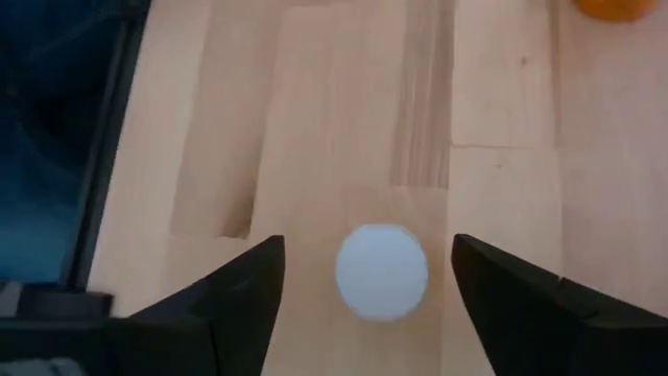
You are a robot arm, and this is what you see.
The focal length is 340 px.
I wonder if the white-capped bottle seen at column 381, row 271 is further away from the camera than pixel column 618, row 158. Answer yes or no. no
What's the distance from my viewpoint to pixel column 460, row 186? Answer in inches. 5.9
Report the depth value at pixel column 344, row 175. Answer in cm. 16.2
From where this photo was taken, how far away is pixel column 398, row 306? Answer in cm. 9.0
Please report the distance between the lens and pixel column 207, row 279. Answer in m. 0.073
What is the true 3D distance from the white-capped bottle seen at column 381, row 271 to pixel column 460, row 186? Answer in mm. 76
